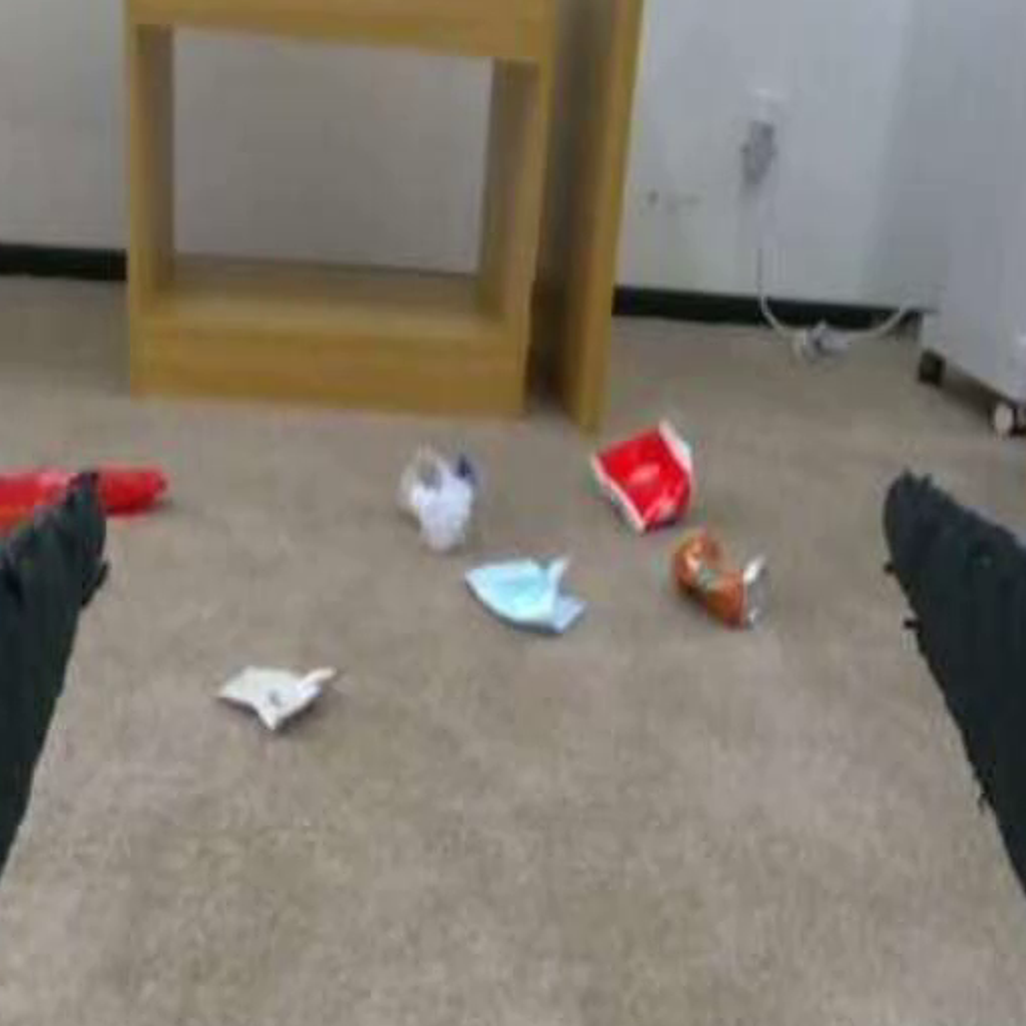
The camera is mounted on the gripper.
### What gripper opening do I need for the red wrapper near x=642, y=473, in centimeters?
10.9 cm

